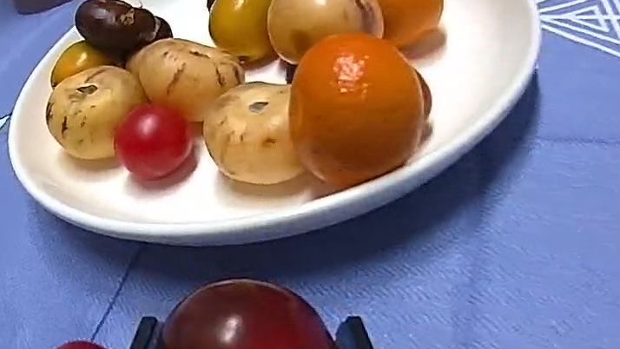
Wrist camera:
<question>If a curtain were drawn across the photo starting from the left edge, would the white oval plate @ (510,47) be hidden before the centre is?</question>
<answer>no</answer>
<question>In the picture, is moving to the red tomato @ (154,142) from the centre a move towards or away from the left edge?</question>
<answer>towards</answer>
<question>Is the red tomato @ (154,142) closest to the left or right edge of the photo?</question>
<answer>left</answer>
